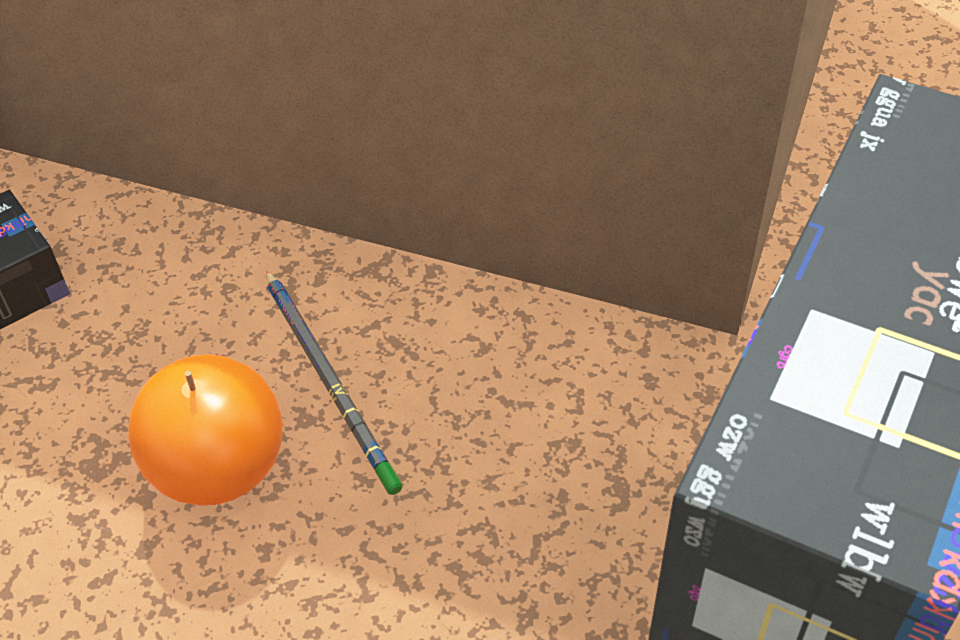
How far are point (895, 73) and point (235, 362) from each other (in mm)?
401

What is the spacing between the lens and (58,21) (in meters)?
0.599

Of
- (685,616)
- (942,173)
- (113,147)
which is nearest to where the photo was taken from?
(685,616)

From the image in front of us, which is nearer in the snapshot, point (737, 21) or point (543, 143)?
point (737, 21)

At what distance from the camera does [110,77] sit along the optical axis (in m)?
0.616

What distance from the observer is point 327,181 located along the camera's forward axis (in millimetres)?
619

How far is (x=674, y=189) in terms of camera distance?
545 mm

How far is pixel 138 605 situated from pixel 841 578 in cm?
32.3

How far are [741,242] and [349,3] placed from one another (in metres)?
0.191

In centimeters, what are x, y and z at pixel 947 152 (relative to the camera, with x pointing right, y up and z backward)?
(13.0, 4.7, -36.4)

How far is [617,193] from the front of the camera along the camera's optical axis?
558mm

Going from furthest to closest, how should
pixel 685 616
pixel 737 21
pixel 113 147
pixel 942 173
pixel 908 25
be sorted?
1. pixel 908 25
2. pixel 113 147
3. pixel 737 21
4. pixel 942 173
5. pixel 685 616

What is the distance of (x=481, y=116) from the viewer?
552mm

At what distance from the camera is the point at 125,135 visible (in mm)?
646

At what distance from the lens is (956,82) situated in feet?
2.319

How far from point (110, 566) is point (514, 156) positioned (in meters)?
0.240

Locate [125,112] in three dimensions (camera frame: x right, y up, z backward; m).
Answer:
(-0.171, 0.100, -0.632)

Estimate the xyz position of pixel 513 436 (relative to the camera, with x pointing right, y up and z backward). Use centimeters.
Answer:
(1.5, -5.1, -56.9)

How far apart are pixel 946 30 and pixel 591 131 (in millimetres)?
305

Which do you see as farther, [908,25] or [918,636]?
[908,25]

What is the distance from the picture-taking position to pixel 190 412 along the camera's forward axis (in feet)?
1.680

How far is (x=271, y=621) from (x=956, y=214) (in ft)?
1.003
